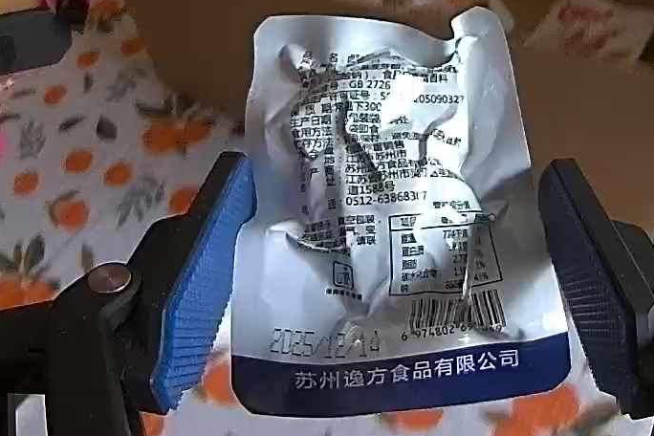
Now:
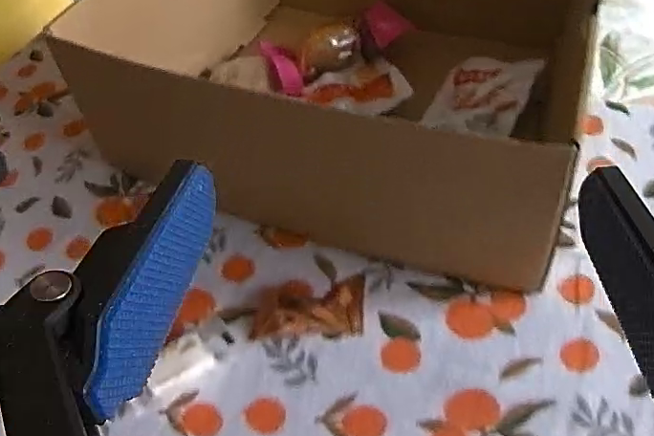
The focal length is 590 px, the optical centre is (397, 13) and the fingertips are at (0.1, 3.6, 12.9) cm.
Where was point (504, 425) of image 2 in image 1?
[582, 424]
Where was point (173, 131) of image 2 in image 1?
[238, 47]
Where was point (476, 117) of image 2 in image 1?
[587, 59]
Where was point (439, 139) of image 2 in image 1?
[553, 61]
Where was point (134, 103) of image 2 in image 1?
[195, 11]
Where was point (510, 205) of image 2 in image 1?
[634, 147]
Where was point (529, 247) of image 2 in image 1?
[643, 209]
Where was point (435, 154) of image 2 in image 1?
[547, 79]
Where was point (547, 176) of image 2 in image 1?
out of view
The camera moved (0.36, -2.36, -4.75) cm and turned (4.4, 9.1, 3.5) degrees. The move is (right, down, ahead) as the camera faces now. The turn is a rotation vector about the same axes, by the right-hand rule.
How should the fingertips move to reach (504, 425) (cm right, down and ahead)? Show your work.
Same point in image 1: (582, 424)
Lens distortion: too large to triangulate
Depth ≈ 22.7 cm
Right of the camera ≈ 5.1 cm
Down from the camera ≈ 19.6 cm
From the fingertips = (right, down, depth) - fingertips = (5.1, 19.6, 22.7) - (0.1, 3.6, 12.9) = (5.0, 16.0, 9.8) cm
Between the fingers? no
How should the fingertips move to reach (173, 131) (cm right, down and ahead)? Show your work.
Same point in image 1: (238, 47)
Lens distortion: too large to triangulate
Depth ≈ 30.4 cm
Right of the camera ≈ -12.3 cm
Down from the camera ≈ 6.5 cm
From the fingertips = (right, down, depth) - fingertips = (-12.3, 6.5, 30.4) - (0.1, 3.6, 12.9) = (-12.4, 2.9, 17.5) cm
Between the fingers? no
